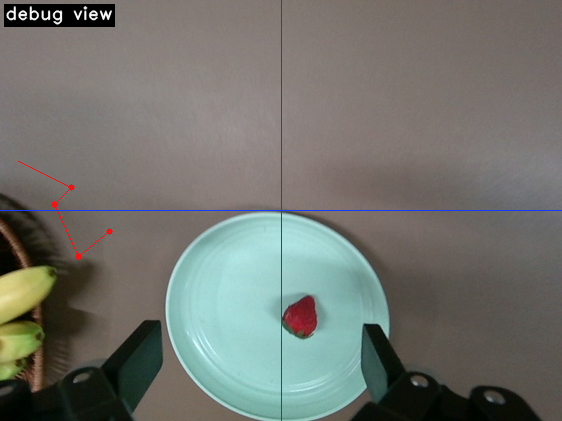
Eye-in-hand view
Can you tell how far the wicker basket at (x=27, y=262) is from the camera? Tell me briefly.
Roughly 31.4 cm from the viewpoint.
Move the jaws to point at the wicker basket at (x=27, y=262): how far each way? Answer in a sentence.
Adjust 22.9 cm to the left and 0.4 cm up.
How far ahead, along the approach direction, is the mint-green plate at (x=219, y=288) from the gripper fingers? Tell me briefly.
Around 15.7 cm forward.
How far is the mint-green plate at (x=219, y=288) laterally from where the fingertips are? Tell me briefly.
Should be 5.0 cm to the left.
